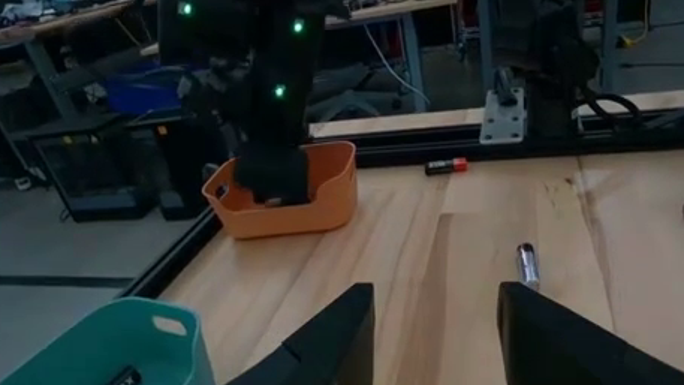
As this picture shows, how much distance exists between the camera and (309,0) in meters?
0.405

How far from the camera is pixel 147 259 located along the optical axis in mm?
2284

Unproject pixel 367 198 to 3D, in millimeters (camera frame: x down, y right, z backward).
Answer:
(7, 30, -542)

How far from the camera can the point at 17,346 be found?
1.890 meters

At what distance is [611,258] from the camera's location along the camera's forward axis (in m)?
0.362

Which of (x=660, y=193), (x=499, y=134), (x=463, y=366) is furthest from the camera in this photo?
(x=499, y=134)

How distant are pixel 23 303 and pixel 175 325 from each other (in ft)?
7.338

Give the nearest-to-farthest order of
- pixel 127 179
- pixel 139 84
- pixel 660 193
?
pixel 660 193
pixel 127 179
pixel 139 84

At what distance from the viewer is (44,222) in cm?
293.5

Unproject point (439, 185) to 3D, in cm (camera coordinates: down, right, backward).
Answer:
(-0.8, 10.9, -53.3)

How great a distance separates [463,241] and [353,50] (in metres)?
2.967

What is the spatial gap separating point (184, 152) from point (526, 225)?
2.230 meters

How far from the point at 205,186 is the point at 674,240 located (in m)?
0.435

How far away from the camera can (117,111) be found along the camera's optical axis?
2.921 meters

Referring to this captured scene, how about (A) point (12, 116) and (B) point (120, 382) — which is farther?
(A) point (12, 116)

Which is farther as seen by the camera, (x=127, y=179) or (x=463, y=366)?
(x=127, y=179)

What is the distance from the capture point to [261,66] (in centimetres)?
42.7

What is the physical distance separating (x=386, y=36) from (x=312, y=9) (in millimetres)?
2864

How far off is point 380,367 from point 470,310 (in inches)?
3.17

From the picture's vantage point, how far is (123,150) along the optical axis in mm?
2649

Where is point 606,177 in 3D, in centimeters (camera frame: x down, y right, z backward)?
(-1.5, 26.7, -46.6)

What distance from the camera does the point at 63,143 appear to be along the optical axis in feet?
8.780

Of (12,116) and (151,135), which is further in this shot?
(12,116)
